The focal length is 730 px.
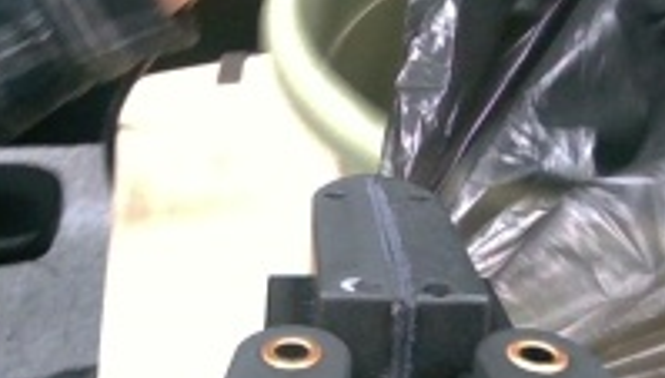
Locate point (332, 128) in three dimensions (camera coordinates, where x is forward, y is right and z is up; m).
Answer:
(0.137, 0.000, 0.011)

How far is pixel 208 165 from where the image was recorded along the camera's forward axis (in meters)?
0.468

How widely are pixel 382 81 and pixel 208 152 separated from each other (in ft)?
0.795

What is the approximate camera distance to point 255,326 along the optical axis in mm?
359

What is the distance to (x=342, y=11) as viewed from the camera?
8.96 inches

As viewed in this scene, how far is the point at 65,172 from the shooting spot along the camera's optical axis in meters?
1.590

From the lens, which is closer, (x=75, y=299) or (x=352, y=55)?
(x=352, y=55)

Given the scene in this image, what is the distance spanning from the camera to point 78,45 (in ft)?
1.181

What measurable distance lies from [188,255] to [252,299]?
54 mm

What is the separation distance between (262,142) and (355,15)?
25.5cm

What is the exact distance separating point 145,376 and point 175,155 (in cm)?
17.8

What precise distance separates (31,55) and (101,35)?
0.037 m

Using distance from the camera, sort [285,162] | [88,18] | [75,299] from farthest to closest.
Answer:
[75,299] → [285,162] → [88,18]

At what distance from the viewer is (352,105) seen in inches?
5.46

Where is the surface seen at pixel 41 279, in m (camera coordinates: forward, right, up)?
(1.348, -0.551, -0.171)

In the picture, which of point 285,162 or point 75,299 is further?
point 75,299

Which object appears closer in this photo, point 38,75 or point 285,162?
point 38,75

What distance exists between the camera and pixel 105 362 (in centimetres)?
35.1

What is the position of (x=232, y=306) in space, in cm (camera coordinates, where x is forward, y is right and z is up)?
(37.1, -5.2, -6.0)

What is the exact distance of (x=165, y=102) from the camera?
0.533m

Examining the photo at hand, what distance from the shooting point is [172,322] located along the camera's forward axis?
0.368m

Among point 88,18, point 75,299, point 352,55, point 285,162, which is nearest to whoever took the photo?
point 352,55
